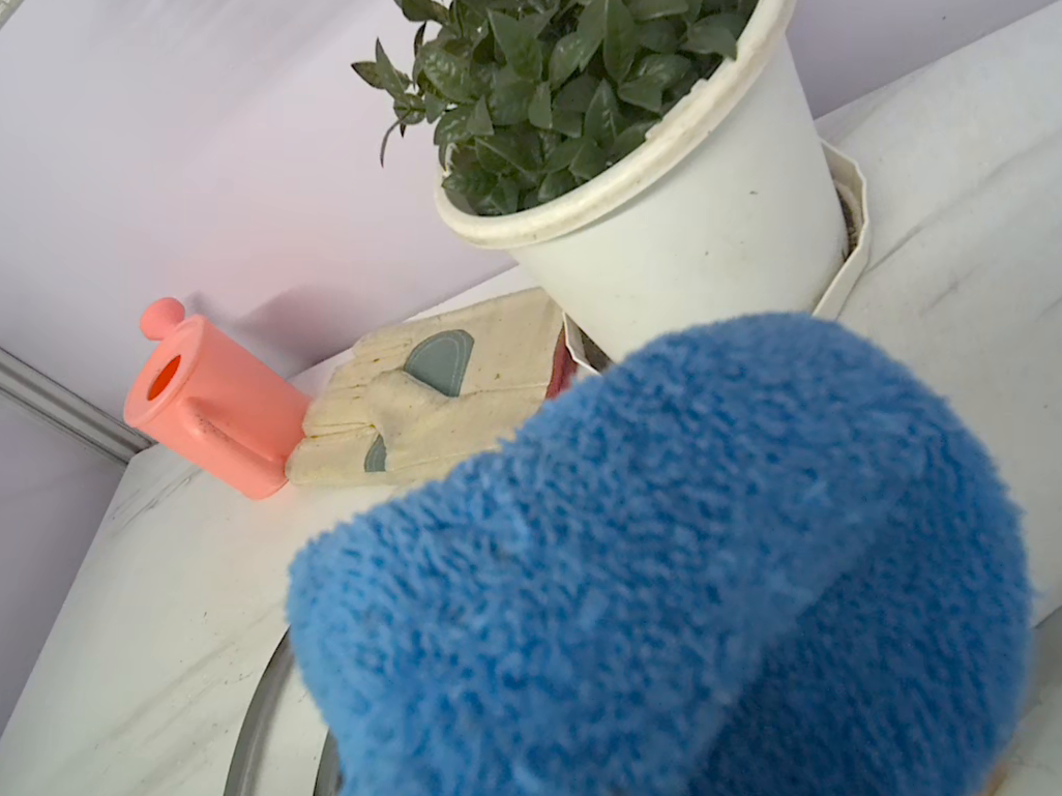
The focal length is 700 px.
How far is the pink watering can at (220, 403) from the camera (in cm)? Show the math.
Physical size ~ 12.6 cm
Edges: (150, 360), (294, 448)
Size in the image = sqrt((294 - 150)**2 + (448 - 360)**2) = 169 px
Distance from the camera = focal length * physical size / size in the image = 700 * 12.6 / 169 = 52.2 cm
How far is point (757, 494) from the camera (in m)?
0.065
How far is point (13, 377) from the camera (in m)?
0.778
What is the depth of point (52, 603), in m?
0.770
